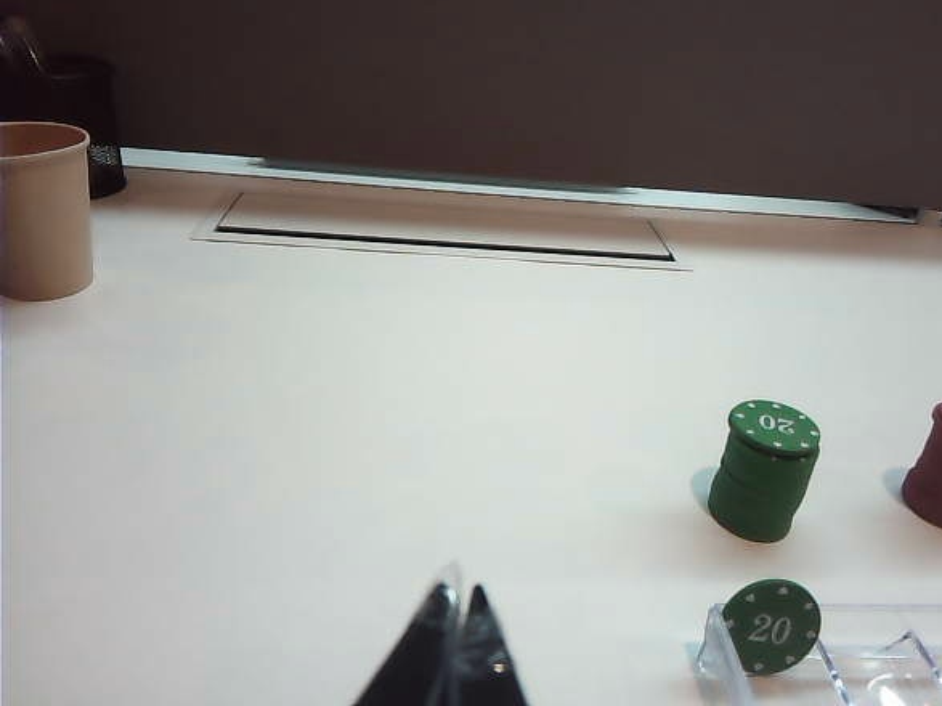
What's the left-right and up-down distance between where the gripper is pointing and the box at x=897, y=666? right by 152 mm, down by 174 mm
Estimate the distance between the fingertips and the beige cup. approx. 434 mm
How far ahead of the fingertips, along the approach axis, is the box? approx. 120 mm
